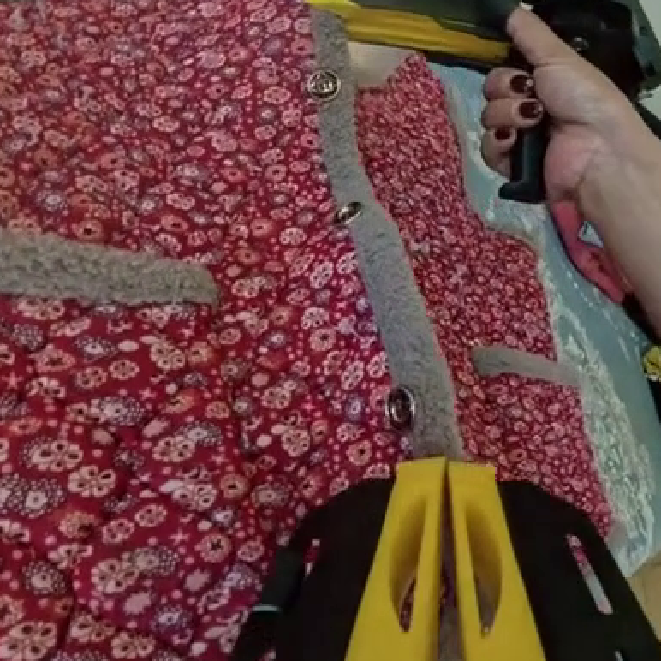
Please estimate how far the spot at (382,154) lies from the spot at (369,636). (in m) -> It comes to 0.428 m.
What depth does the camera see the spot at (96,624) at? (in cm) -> 13.4 cm from the camera.
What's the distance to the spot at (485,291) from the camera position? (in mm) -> Approximately 443 mm.
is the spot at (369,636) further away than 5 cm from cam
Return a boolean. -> true
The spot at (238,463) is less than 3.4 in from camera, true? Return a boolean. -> false
